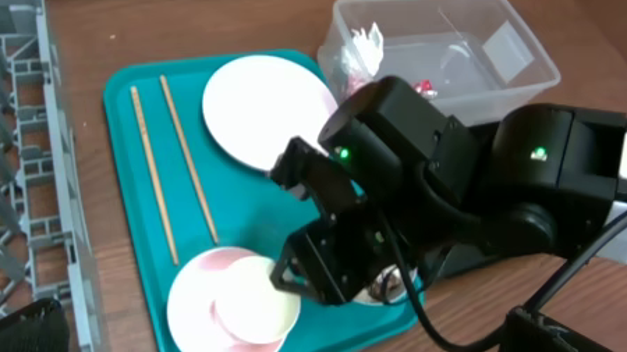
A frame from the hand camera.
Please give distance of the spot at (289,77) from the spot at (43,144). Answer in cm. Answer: approx. 32.4 cm
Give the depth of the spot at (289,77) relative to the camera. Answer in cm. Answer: approx. 63.6 cm
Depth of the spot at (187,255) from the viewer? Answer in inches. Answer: approx. 19.3 in
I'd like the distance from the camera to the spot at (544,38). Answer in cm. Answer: approx. 89.6 cm
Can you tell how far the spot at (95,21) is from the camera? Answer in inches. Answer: approx. 23.7 in
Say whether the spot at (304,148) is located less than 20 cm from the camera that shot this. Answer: no
